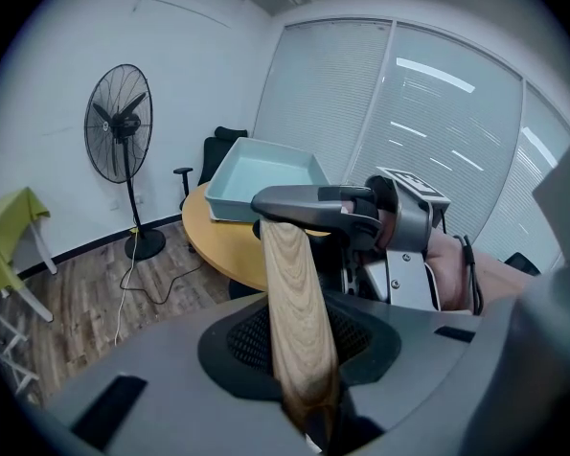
Query: Give the pixel coordinates of a wooden handle.
Result: [297, 321]
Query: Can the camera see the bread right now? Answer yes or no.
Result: no
